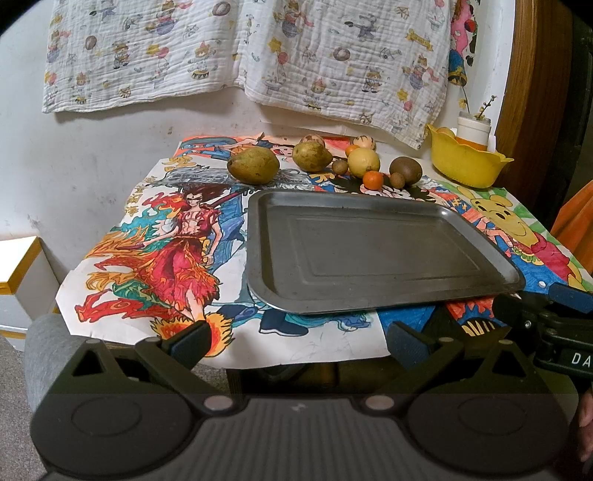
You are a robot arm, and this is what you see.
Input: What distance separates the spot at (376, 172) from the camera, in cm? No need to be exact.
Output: 41 centimeters
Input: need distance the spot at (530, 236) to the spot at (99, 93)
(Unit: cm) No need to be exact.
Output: 95 centimeters
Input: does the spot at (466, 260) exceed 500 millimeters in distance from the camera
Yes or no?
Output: No
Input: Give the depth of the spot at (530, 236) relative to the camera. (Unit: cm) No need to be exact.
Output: 39 centimeters
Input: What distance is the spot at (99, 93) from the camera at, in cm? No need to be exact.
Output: 41 centimeters
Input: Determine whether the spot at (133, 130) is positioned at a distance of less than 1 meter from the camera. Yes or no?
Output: Yes
